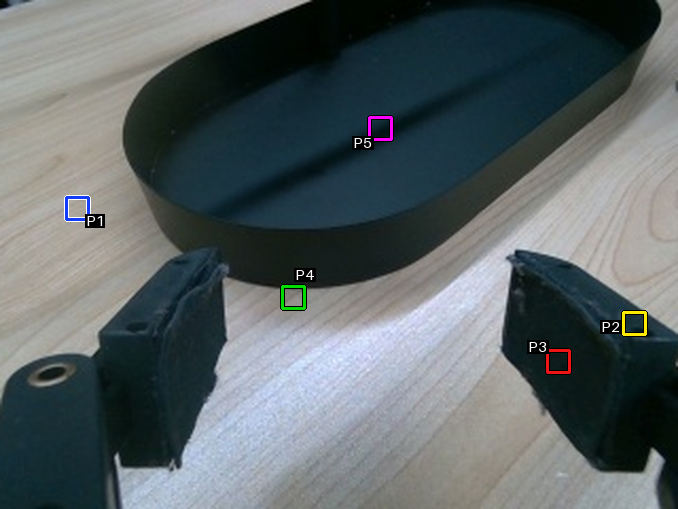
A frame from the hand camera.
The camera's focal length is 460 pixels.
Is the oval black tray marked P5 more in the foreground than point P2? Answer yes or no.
no
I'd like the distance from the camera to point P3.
8.2 cm
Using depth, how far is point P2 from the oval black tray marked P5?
17.4 cm
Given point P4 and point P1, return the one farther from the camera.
point P1
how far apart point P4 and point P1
10.9 cm
